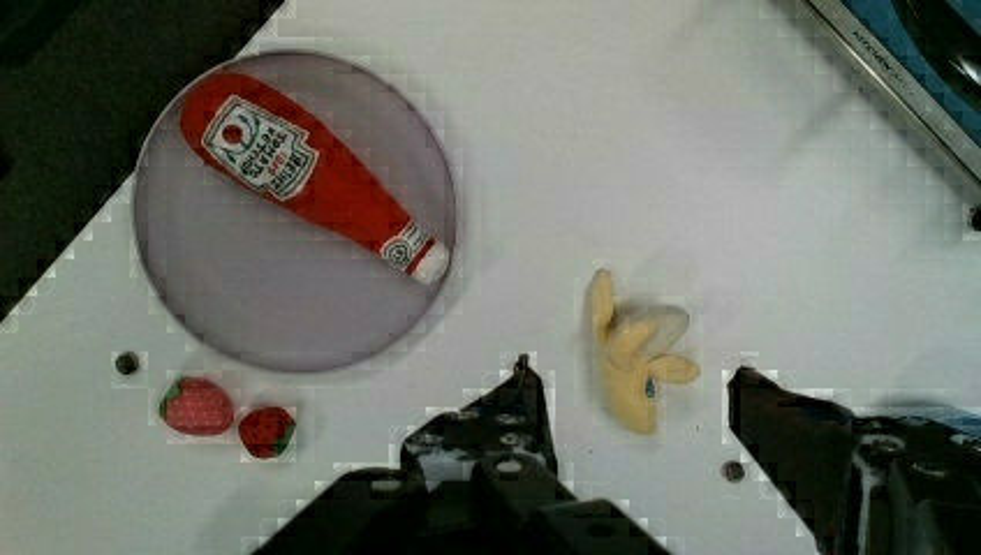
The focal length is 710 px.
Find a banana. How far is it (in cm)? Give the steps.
Location: (630, 366)
Edge pixels: (596, 358), (677, 340)
Size in the image = sqrt((677 - 596)**2 + (358 - 340)**2) = 83 px
Actual size ~ 6.5 cm
Distance = focal length * actual size / size in the image = 710 * 6.5 / 83 = 55.6 cm
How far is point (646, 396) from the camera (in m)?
0.55
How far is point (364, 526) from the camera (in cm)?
9.4
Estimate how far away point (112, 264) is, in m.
0.56
